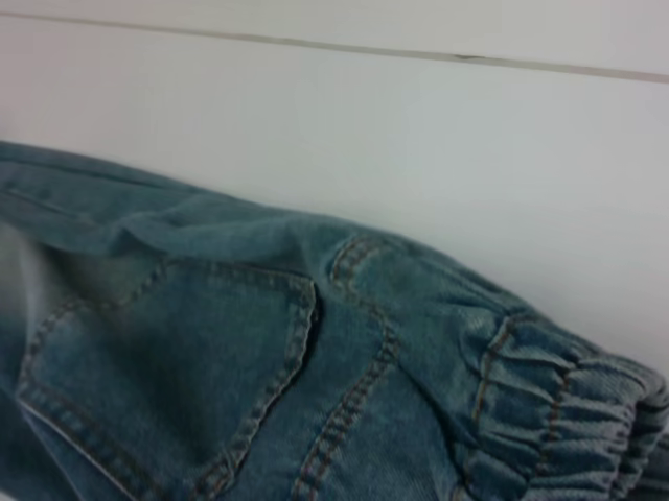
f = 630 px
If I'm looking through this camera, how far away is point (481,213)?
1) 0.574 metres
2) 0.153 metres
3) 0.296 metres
3) 0.296 metres

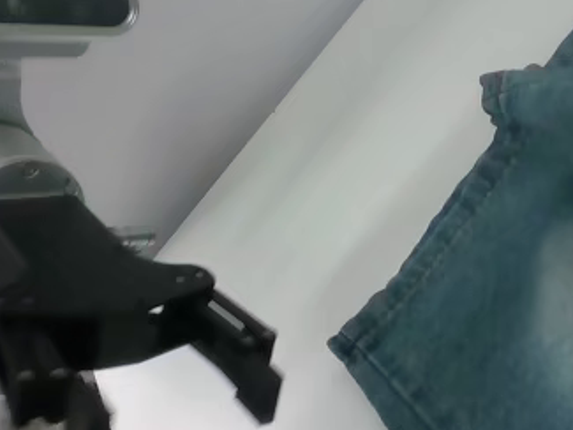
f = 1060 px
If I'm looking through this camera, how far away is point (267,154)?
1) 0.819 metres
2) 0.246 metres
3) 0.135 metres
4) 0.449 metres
1) 0.819 metres

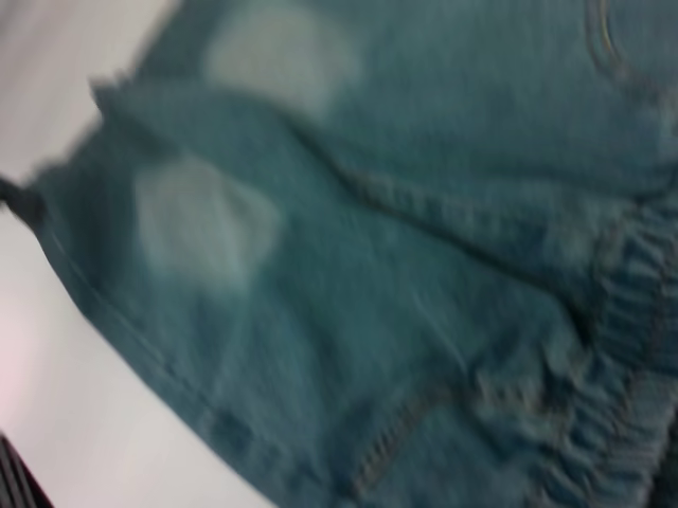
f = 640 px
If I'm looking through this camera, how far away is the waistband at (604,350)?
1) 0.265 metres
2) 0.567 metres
1) 0.265 metres

